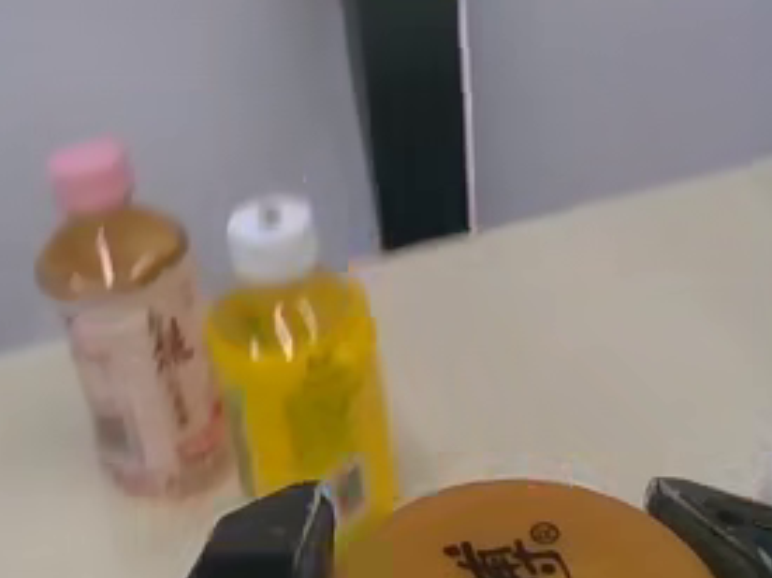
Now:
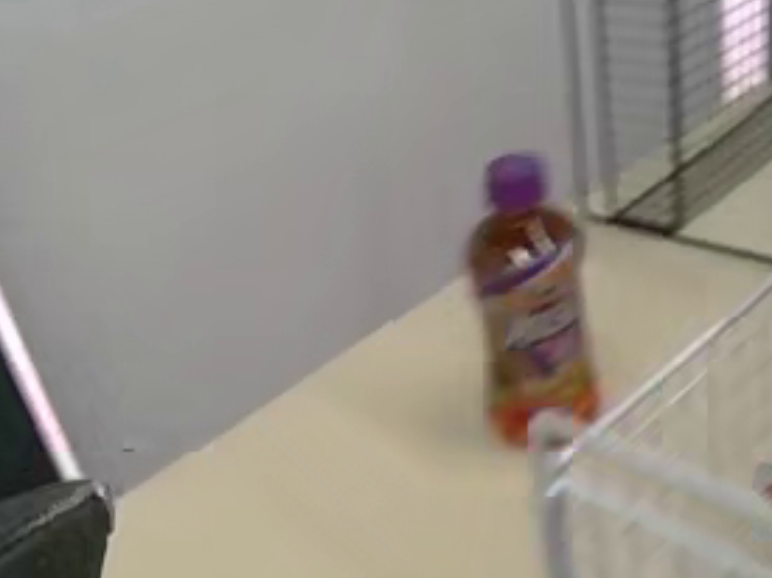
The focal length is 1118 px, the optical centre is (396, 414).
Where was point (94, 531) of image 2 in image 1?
on the gripper
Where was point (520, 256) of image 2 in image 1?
out of view
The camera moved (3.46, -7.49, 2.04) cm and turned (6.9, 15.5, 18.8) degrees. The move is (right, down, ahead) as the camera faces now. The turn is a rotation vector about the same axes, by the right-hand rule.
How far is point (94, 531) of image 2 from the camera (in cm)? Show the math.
In image 1: it moves with the camera, so can't triangulate
Depth ≈ 9.8 cm
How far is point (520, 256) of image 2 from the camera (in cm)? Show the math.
In image 1: out of view, so can't triangulate
Depth ≈ 53.4 cm
